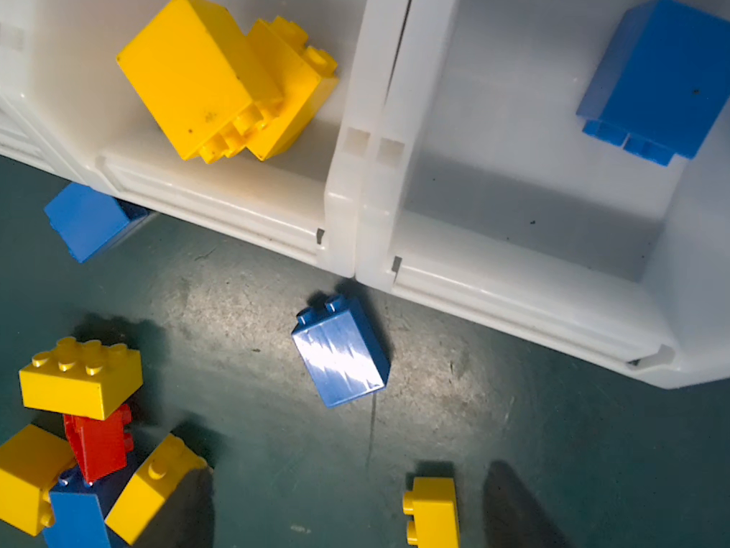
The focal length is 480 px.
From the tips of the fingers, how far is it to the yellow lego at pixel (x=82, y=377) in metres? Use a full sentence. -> The yellow lego at pixel (x=82, y=377) is located 0.191 meters from the end effector's fingertips.
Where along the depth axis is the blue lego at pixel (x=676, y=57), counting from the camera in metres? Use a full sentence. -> The distance between the camera and the blue lego at pixel (x=676, y=57) comes out to 0.151 meters.
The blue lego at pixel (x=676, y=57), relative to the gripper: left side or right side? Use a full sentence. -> The side of the gripper that the blue lego at pixel (x=676, y=57) is on is the right.
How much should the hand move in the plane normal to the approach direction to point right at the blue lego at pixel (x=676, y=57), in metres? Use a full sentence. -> The sideways and vertical offset from the gripper's axis to the blue lego at pixel (x=676, y=57) is 0.108 meters right and 0.062 meters up.
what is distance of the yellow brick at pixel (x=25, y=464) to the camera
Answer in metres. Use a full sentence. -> The yellow brick at pixel (x=25, y=464) has a depth from the camera of 0.269 meters.
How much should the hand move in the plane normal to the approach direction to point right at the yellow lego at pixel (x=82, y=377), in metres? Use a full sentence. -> The sideways and vertical offset from the gripper's axis to the yellow lego at pixel (x=82, y=377) is 0.122 meters left and 0.085 meters down.
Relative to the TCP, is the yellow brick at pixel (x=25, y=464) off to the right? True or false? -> False
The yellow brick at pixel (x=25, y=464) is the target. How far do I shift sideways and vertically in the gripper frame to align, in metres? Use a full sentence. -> To line the gripper up with the yellow brick at pixel (x=25, y=464) in its own frame, it should move 0.170 meters left and 0.147 meters down.
